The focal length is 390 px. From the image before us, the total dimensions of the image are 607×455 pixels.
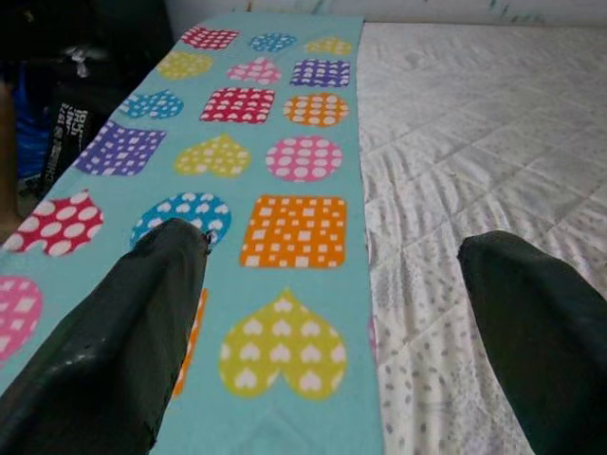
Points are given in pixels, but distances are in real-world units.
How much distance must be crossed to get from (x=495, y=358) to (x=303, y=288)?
367 millimetres

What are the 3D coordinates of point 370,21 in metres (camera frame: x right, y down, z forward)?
(0.199, -0.604, 1.152)

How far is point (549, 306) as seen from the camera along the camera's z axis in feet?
0.22

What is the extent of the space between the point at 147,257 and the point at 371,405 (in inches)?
13.11

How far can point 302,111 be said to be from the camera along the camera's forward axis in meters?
0.75

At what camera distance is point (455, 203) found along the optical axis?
555 millimetres

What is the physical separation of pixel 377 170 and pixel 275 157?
169 mm

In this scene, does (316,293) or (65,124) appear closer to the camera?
(316,293)

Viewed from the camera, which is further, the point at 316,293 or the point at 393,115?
the point at 393,115

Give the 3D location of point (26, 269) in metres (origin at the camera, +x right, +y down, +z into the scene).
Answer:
(-0.343, 0.057, 0.479)

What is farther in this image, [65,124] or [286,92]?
[65,124]

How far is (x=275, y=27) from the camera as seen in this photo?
1.07 m

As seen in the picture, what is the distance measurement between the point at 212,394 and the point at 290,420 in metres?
0.08

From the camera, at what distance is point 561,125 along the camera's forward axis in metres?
0.70

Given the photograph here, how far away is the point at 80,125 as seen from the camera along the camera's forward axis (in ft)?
3.30

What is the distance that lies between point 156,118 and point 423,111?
1.686 ft

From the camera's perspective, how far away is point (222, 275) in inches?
18.39

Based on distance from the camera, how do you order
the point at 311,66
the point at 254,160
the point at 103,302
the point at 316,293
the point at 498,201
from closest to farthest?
1. the point at 103,302
2. the point at 316,293
3. the point at 498,201
4. the point at 254,160
5. the point at 311,66

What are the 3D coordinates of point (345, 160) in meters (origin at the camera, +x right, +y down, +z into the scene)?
(0.069, -0.104, 0.637)

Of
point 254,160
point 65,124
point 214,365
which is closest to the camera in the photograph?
point 214,365

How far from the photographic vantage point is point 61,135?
3.378 feet

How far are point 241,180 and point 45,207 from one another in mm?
284

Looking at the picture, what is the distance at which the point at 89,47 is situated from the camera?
95.4cm
